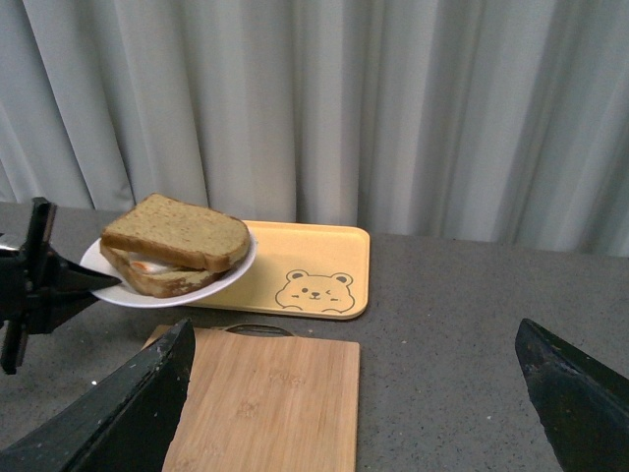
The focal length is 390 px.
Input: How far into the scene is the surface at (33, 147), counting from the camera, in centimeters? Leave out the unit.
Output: 69.6
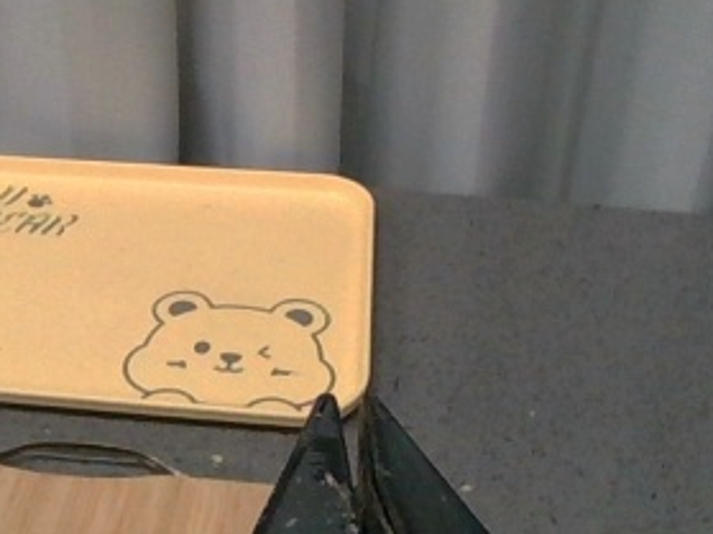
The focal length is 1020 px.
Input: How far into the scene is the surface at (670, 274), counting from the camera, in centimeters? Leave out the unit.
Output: 62.8
